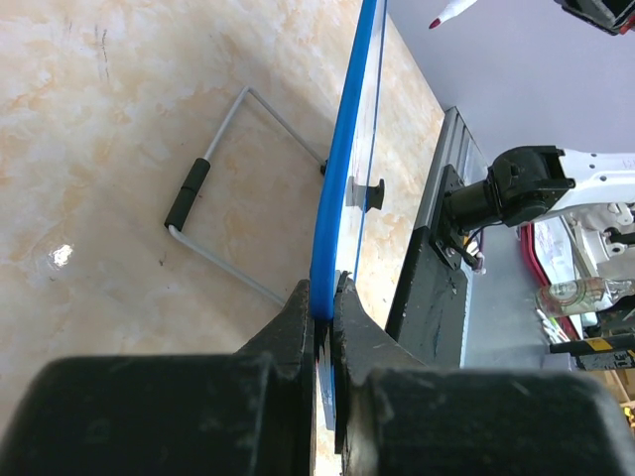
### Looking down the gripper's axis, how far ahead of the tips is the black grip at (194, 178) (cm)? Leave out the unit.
11

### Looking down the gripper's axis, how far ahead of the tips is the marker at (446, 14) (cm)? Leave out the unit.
16

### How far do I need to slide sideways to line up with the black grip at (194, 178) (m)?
left by 0.08

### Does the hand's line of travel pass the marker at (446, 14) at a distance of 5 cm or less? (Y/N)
N

